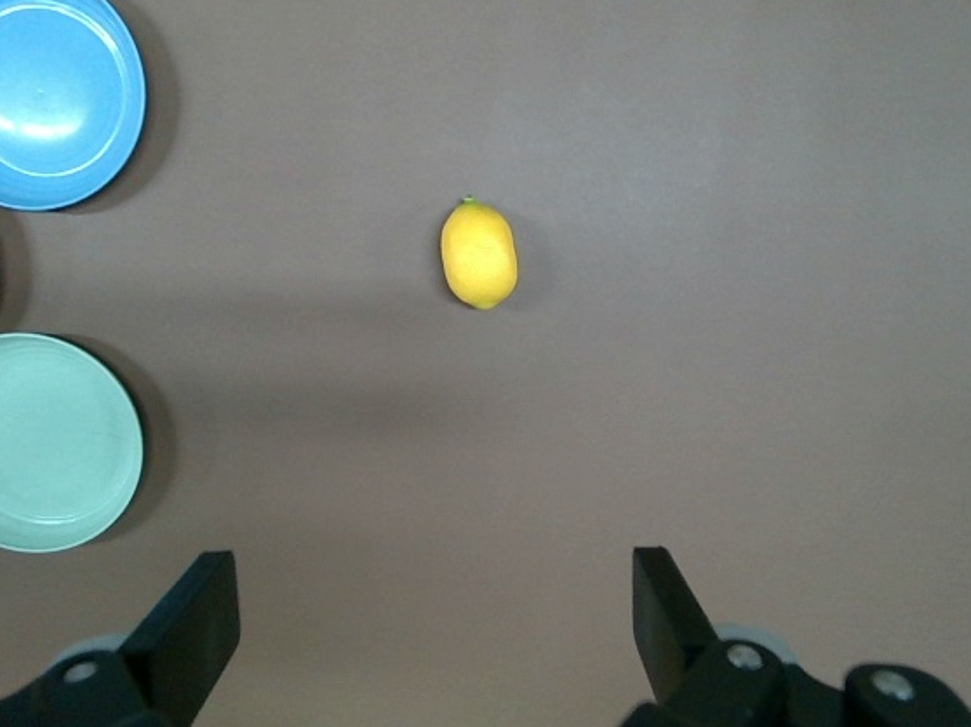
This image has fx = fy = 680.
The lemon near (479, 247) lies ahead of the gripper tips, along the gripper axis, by 15.0 in.
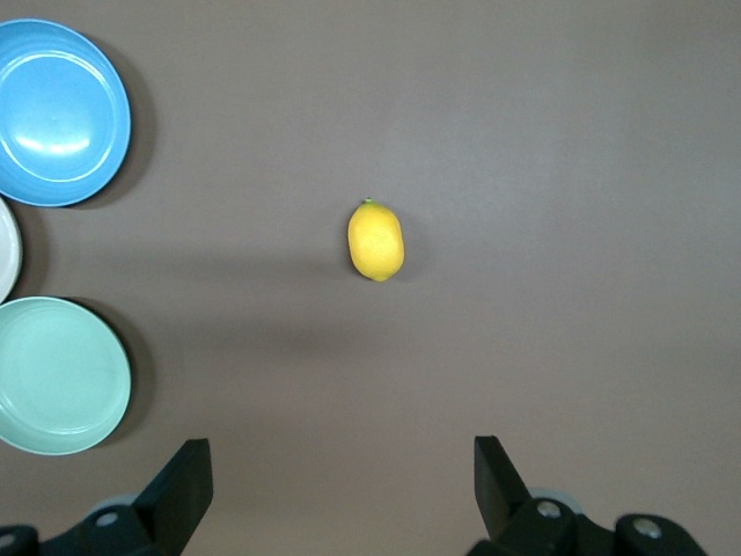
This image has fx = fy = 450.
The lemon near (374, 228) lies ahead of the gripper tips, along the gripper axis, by 12.9 in.
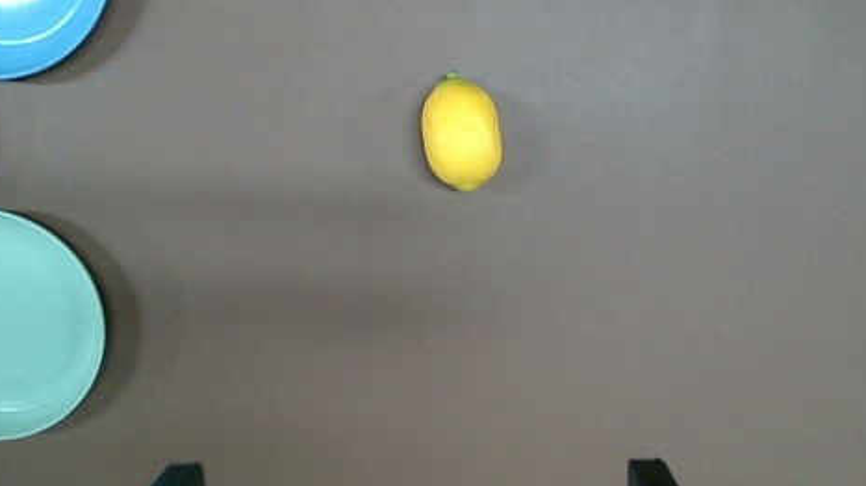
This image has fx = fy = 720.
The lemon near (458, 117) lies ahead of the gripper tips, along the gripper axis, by 15.4 in.
